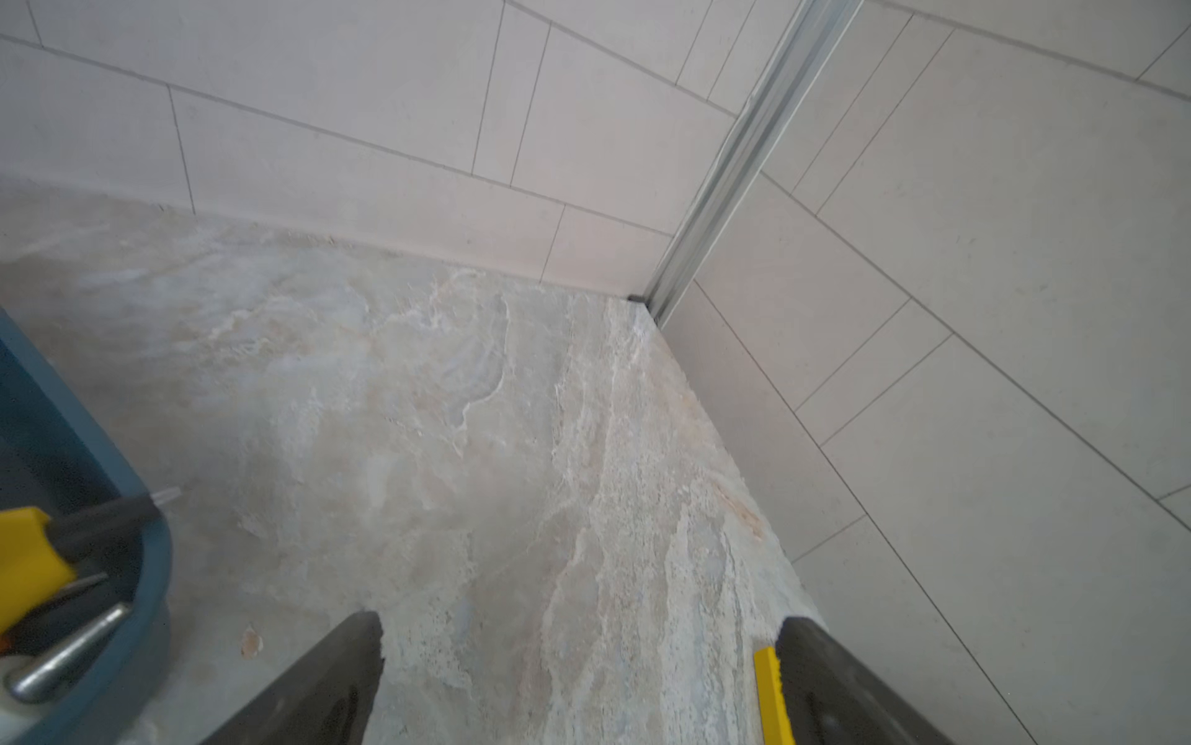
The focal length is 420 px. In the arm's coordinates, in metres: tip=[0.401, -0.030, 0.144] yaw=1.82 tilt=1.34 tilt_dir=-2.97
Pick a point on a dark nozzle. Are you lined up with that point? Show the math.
Dark nozzle: at (116, 513)
Going straight down, the gripper lands: below the picture
Gap right in the picture ≈ -0.133 m
Gap up in the picture ≈ 0.036 m
Picture right, in the arm's axes = (cos(yaw), sin(yaw)) = (cos(1.82), sin(1.82)) = (-0.247, 0.969)
Picture up, in the arm's axes = (-sin(yaw), cos(yaw)) = (-0.969, -0.247)
Move = gap right × picture right + gap up × picture up = -0.133 × (-0.247, 0.969) + 0.036 × (-0.969, -0.247) = (-0.002, -0.138) m
Goal = tip + move = (0.401, -0.030) + (-0.002, -0.138) = (0.399, -0.168) m
Length of the move = √((-0.002)² + (-0.138)²) = 0.138 m
Lined up (within 0.02 m)? 0.138 ≥ 0.02, so no
